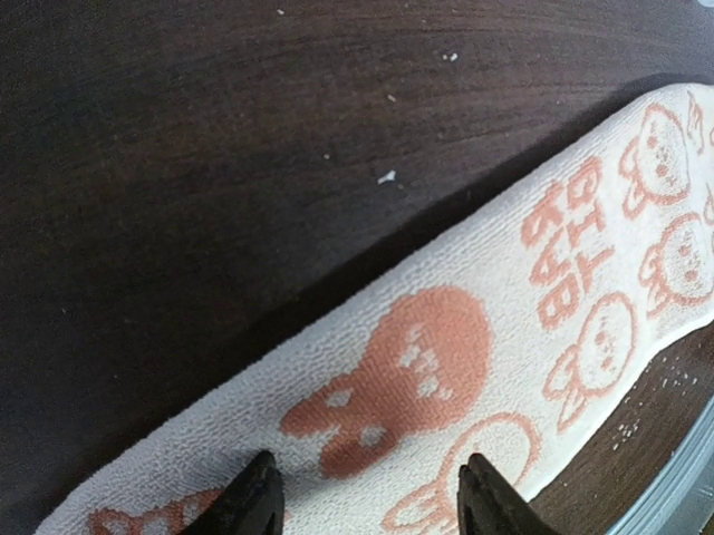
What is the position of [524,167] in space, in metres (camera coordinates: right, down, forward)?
(0.055, -0.038, 0.118)

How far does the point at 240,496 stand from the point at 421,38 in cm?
13.2

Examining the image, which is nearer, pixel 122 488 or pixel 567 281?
pixel 122 488

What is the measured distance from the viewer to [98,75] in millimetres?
68

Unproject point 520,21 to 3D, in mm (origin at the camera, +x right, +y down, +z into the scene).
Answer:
(59, -98, 112)

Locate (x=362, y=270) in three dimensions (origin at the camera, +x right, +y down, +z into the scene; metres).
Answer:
(-0.001, -0.002, 0.101)

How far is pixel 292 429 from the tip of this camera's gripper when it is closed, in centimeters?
2.4

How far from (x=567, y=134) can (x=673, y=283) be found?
0.117 m

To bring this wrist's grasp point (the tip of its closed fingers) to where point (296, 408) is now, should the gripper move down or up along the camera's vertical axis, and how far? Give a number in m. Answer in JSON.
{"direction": "up", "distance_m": 0.019}

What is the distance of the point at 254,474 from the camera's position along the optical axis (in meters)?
0.079

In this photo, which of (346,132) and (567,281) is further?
(567,281)

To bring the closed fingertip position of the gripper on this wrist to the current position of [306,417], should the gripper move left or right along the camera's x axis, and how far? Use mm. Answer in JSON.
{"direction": "left", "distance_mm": 17}

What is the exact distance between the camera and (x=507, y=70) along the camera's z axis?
0.111 metres

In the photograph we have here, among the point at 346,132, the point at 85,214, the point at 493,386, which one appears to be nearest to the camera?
the point at 85,214

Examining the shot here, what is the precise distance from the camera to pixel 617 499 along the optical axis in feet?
0.635

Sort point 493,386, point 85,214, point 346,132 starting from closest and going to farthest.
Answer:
point 85,214 → point 346,132 → point 493,386

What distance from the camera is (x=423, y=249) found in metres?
0.104

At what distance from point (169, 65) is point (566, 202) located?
13.2 cm

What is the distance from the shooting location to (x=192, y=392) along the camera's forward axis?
8.8 cm

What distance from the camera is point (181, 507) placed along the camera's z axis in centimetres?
8.3

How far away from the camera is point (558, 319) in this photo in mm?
125

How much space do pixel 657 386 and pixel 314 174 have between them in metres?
0.241

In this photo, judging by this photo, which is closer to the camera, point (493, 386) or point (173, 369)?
point (173, 369)

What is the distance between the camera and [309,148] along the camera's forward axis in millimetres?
91

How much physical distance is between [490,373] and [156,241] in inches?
4.14

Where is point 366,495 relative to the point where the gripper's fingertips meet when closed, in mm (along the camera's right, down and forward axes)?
(-1, 15, 12)

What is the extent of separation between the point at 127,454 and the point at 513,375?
12.2 cm
